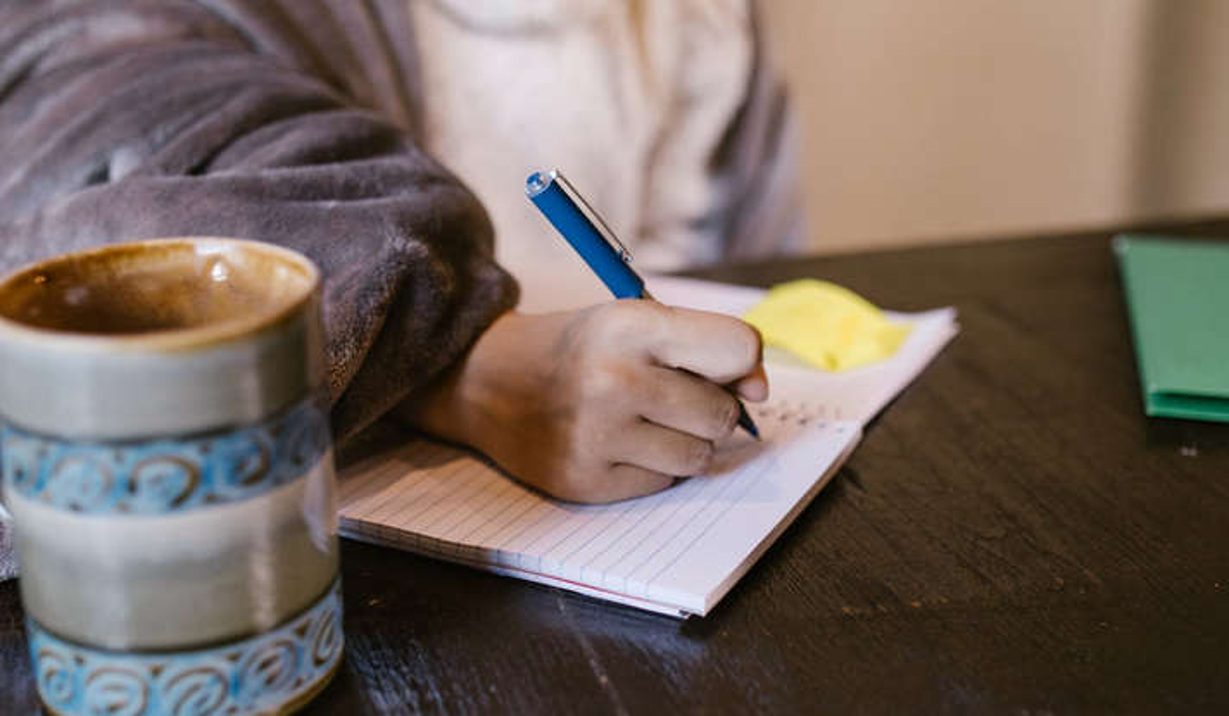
Q1. the camera and the point at (373, 547) more than 10 inches apart?
A1. Yes

Q2. Is the gap between the camera and the blue pen @ (594, 244) smaller than 10 inches?
A2. No

Q3. What distance is the pen clip @ (592, 216) from the camera at in inches? Use a full sentence.
A3. The depth of the pen clip @ (592, 216) is 21.4 inches.

Q4. The point at (371, 594) and the yellow sticky note @ (825, 325): which is further from the camera? Use a full sentence.
A4. Of the pair the point at (371, 594) and the yellow sticky note @ (825, 325), the one farther out is the yellow sticky note @ (825, 325).

